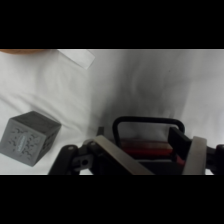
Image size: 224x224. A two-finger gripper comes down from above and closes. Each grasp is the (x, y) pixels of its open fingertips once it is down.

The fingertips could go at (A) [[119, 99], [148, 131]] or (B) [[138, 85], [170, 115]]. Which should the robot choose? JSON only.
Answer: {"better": "A", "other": "finger_hits_object"}

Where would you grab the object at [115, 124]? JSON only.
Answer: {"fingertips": [[139, 105], [143, 126]]}

